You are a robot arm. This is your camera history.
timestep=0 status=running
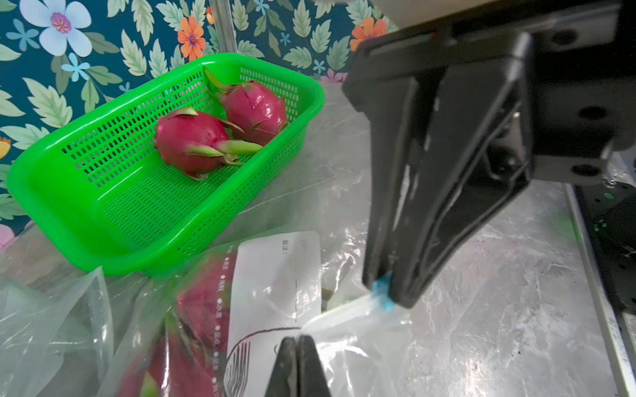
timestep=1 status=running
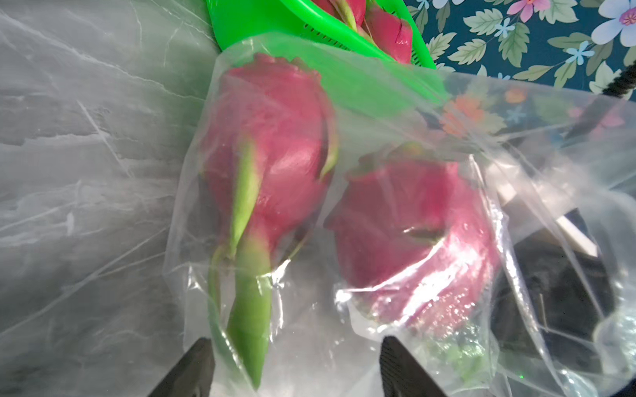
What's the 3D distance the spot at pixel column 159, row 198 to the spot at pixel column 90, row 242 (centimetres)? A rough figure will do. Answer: It's about 4cm.
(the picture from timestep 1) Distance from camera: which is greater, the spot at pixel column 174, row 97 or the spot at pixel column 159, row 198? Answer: It would be the spot at pixel column 174, row 97.
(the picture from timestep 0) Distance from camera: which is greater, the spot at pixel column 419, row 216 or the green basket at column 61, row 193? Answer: The green basket at column 61, row 193, I'd say.
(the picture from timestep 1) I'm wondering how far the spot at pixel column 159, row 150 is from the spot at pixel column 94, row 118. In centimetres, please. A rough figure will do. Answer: ~4cm
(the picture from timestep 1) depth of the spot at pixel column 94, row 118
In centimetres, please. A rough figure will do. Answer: I'd say 15cm.
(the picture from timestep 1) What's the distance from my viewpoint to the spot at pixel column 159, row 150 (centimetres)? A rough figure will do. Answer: Looks like 17cm.
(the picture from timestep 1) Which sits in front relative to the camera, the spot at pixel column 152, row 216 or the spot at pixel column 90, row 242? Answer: I'd say the spot at pixel column 90, row 242.
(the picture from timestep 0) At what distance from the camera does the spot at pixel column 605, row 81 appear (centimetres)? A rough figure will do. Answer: That's 8cm.
